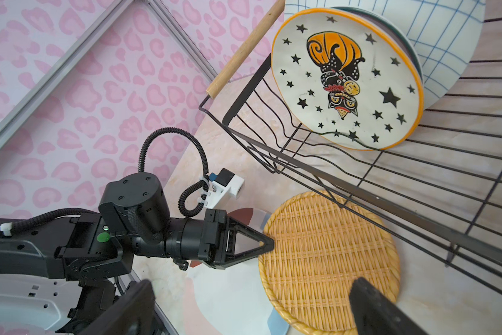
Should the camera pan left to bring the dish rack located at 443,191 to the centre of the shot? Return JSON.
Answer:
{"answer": "no"}
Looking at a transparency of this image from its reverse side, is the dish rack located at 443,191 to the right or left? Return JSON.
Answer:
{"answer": "left"}
